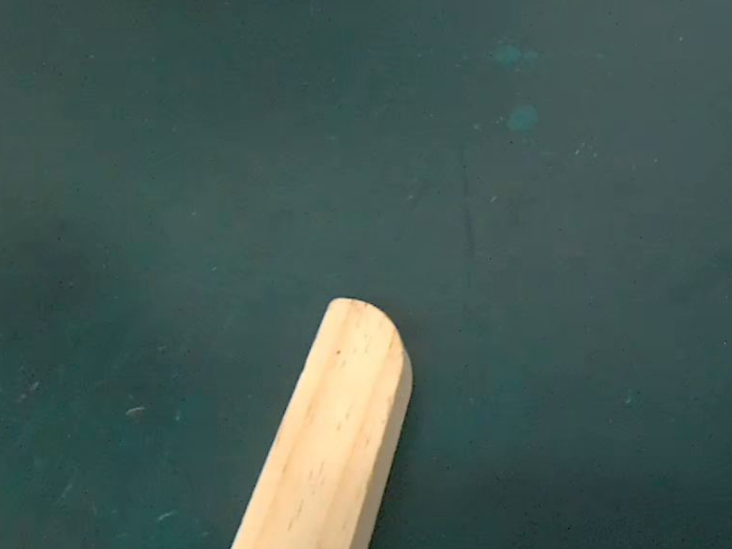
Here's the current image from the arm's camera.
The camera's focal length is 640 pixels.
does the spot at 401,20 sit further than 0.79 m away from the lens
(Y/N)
N.
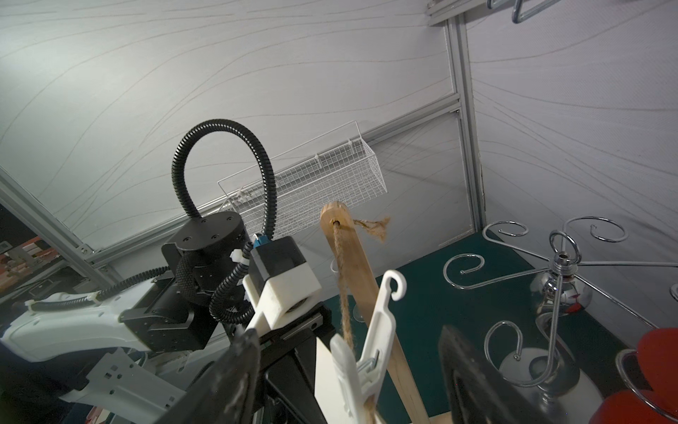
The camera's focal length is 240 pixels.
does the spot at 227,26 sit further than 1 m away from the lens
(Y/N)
N.
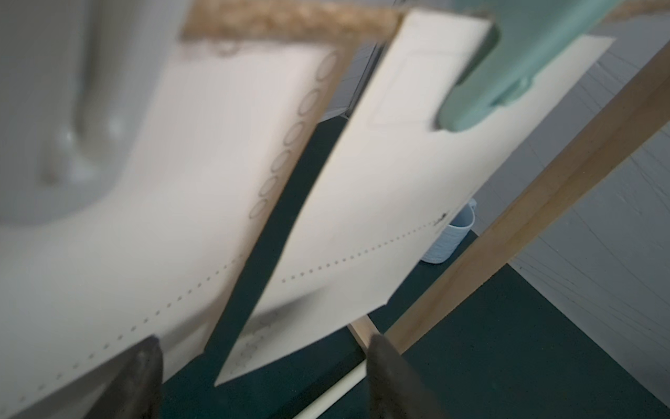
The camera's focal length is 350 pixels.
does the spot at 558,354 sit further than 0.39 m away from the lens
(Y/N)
Y.
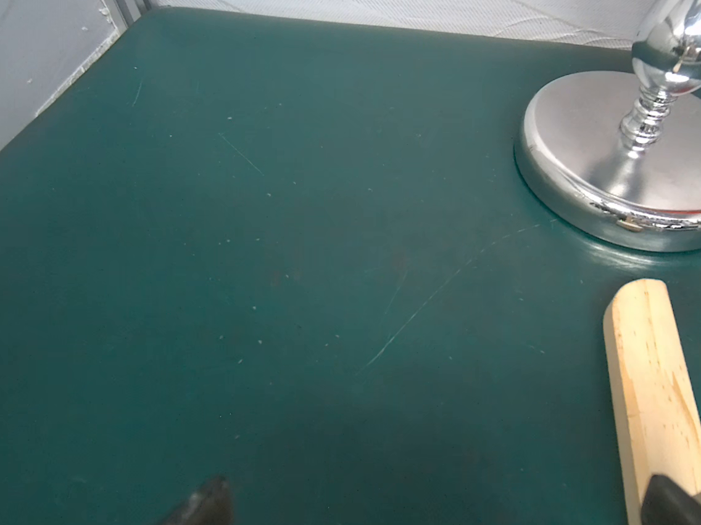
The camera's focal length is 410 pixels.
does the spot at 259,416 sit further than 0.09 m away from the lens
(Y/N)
Y.
